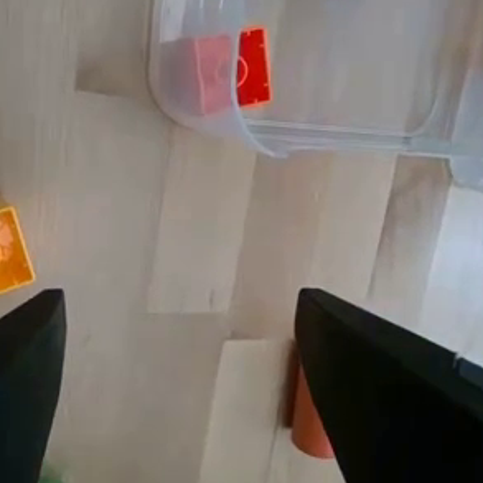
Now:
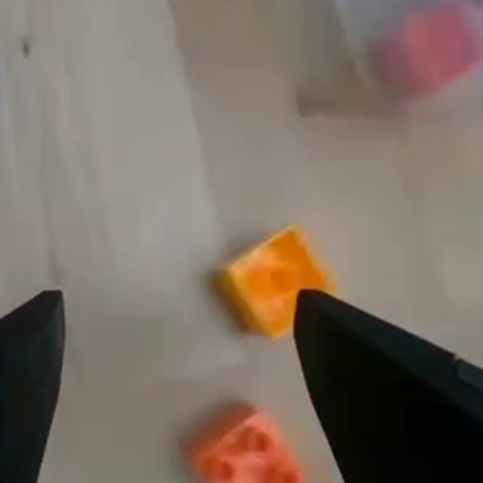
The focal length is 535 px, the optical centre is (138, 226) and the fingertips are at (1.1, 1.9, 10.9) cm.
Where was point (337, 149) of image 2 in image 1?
[100, 134]
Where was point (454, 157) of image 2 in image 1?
[207, 176]
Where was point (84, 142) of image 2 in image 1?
out of view
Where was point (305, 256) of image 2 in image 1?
[15, 237]
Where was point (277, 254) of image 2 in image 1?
out of view
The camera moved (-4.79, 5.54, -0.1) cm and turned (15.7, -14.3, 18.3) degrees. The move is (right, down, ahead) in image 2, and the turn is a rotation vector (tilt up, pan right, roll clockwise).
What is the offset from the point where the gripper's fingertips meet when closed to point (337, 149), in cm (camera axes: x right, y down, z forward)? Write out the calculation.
Match in image 1: (100, 134)
Lens distortion: small
With the camera's turn undone = (100, 134) rotated by (-15.7, 14.3, -18.3) degrees = (229, 275)
Disparity in y = 275 − 149 = 126 px
Pixels from centre = 275 − 226 = 49 px
Depth = (focal length × move down − pixels from centre × move ahead) / disparity = (535 × 5.54 − 49 × (-0.1)) / 126 = (2963.9 − (-4.9)) / 126 = 2968.8 / 126 = 23.6 cm
Right of the camera = (x − centre x) × depth / focal length = (337 − 138) × 23.6 / 535 = 8.8 cm
Down from the camera = (y − centre y) × depth / focal length = (149 − 226) × 23.6 / 535 = -3.4 cm
From the fingertips = (right, down, depth) − fingertips = (8.8, -3.4, 23.6) − (1.1, 1.9, 10.9) = (7.7, -5.3, 12.7) cm
Would the fingertips close on that exact spot? no
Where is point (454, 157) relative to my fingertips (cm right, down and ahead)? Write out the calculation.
Match in image 1: (207, 176)
Lens distortion: small
With the camera's turn undone = (207, 176) rotated by (-15.7, 14.3, -18.3) degrees = (353, 280)
Disparity in y = 280 − 157 = 123 px
Pixels from centre = 280 − 226 = 54 px
Depth = (focal length × move down − pixels from centre × move ahead) / disparity = (535 × 5.54 − 54 × (-0.1)) / 123 = (2963.9 − (-5.4)) / 123 = 2969.3 / 123 = 24.1 cm
Right of the camera = (x − centre x) × depth / focal length = (454 − 138) × 24.1 / 535 = 14.2 cm
Down from the camera = (y − centre y) × depth / focal length = (157 − 226) × 24.1 / 535 = -3.1 cm
From the fingertips = (right, down, depth) − fingertips = (14.2, -3.1, 24.1) − (1.1, 1.9, 10.9) = (13.1, -5.0, 13.2) cm
Would the fingertips close on that exact spot? no
